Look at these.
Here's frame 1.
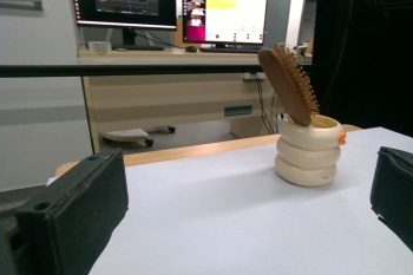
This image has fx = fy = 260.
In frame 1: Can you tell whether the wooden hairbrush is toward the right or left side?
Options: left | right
right

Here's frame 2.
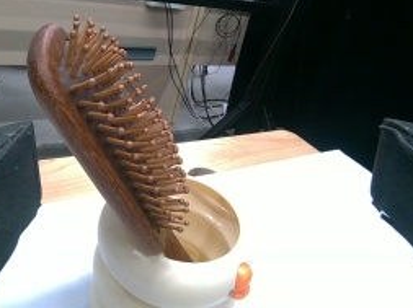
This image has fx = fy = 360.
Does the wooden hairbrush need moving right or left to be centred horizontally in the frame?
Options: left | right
right

